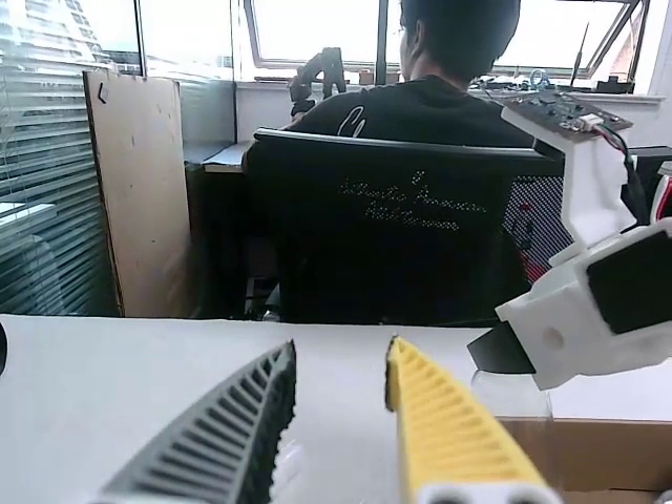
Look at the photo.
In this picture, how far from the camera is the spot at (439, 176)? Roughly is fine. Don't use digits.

Fifty-seven centimetres.

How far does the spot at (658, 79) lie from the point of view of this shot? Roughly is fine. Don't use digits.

Two hundred fifty-four centimetres.

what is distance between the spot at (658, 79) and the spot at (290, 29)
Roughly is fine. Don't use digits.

One hundred ninety-nine centimetres.

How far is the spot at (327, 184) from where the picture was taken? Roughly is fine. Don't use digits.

Fifty-nine centimetres.

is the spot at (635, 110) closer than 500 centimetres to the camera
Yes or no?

Yes.

